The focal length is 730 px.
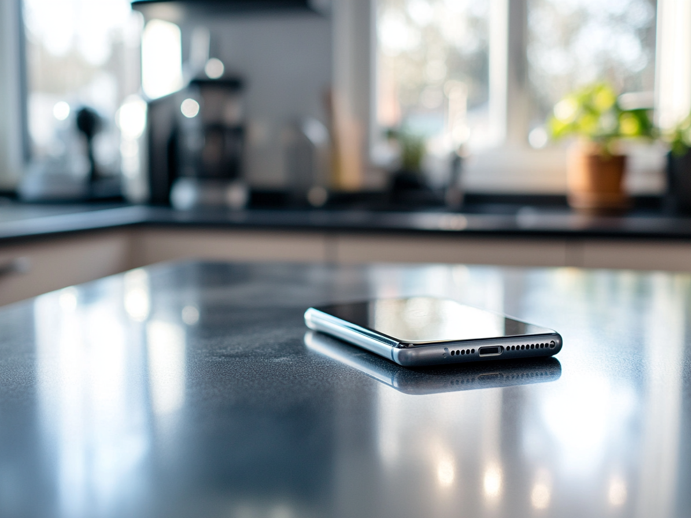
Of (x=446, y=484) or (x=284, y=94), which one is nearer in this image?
(x=446, y=484)

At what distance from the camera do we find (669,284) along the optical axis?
107 cm

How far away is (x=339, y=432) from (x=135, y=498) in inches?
5.4

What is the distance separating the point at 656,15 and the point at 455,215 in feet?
3.31

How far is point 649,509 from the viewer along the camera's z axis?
1.16ft

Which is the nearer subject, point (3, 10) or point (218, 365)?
point (218, 365)

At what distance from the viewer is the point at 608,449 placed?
43cm

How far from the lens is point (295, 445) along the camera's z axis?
16.9 inches

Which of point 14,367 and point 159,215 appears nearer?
point 14,367

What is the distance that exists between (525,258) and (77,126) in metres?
1.55

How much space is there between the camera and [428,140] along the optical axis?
277cm

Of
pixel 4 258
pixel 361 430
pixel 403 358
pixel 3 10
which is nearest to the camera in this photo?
pixel 361 430

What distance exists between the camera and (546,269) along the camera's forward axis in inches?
47.7

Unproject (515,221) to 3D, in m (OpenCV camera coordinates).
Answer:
(0.49, -0.11, 2.10)

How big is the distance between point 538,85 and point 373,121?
0.61m

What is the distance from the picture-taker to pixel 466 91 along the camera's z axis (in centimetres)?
273

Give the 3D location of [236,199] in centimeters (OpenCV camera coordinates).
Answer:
(-38, -21, 252)

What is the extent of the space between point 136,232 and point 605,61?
1.72 meters

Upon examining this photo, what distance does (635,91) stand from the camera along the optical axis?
8.52 ft

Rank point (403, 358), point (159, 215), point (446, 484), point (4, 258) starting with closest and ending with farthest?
point (446, 484)
point (403, 358)
point (4, 258)
point (159, 215)

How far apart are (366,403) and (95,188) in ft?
7.73

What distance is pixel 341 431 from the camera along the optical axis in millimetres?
453

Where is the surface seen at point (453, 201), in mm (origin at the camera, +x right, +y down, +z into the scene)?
(373, -200, 2550)
